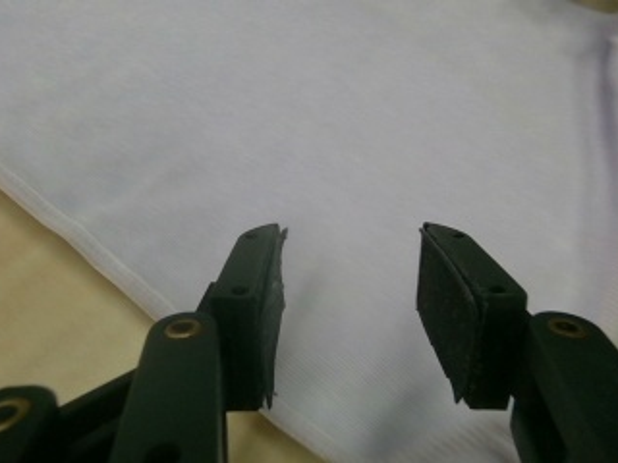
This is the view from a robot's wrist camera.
How far off is point <309, 336> from whoever took this picture?
a: 9.5 centimeters b: 25.3 centimeters c: 15.5 centimeters

c: 15.5 centimeters

camera distance: point <253, 220> less than point <537, 392>?
a: Yes b: No

b: No

how far point <497, 91> from point <252, 350>
a: 24.9 centimeters b: 16.5 centimeters

a: 24.9 centimeters

